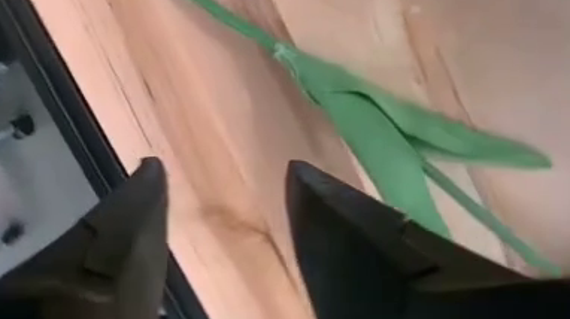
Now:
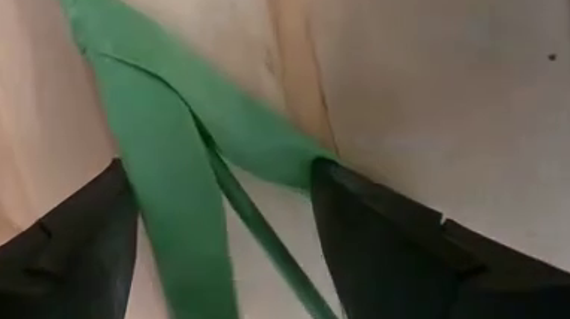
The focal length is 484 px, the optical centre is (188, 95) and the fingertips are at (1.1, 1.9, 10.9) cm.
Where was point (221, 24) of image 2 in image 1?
[381, 61]
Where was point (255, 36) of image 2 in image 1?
[405, 65]
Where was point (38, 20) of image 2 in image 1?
[256, 85]
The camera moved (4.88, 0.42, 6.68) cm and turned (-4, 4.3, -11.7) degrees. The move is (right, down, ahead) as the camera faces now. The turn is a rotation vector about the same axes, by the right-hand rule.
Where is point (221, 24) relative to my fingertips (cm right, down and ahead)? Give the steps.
Same point in image 1: (381, 61)
Lens distortion: small
Without the rotation = (381, 61) rotated by (4, -4.3, 11.7) degrees = (347, 64)
Disparity in x = 347 - 221 = 126 px
Pixels from centre = 347 - 188 = 159 px
Depth = (focal length × move right - pixels from centre × move ahead) / disparity = (484 × 4.88 - 159 × 6.68) / 126 = (2361.92 - 1062.12) / 126 = 1299.8 / 126 = 10.3 cm
Right of the camera = (x - centre x) × depth / focal length = (221 - 188) × 10.3 / 484 = 0.7 cm
Down from the camera = (y - centre y) × depth / focal length = (24 - 95) × 10.3 / 484 = -1.5 cm
Offset = (right, down, depth) - fingertips = (0.7, -1.5, 10.3) - (1.1, 1.9, 10.9) = (-0.4, -3.4, -0.6) cm
Between the fingers? no
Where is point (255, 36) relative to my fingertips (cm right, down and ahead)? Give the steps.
Same point in image 1: (405, 65)
Lens distortion: small
Without the rotation = (405, 65) rotated by (4, -4.3, 11.7) degrees = (369, 72)
Disparity in x = 369 - 255 = 114 px
Pixels from centre = 369 - 188 = 181 px
Depth = (focal length × move right - pixels from centre × move ahead) / disparity = (484 × 4.88 - 181 × 6.68) / 114 = (2361.92 - 1209.08) / 114 = 1152.84 / 114 = 10.1 cm
Right of the camera = (x - centre x) × depth / focal length = (255 - 188) × 10.1 / 484 = 1.4 cm
Down from the camera = (y - centre y) × depth / focal length = (36 - 95) × 10.1 / 484 = -1.2 cm
Offset = (right, down, depth) - fingertips = (1.4, -1.2, 10.1) - (1.1, 1.9, 10.9) = (0.3, -3.1, -0.8) cm
Between the fingers? no
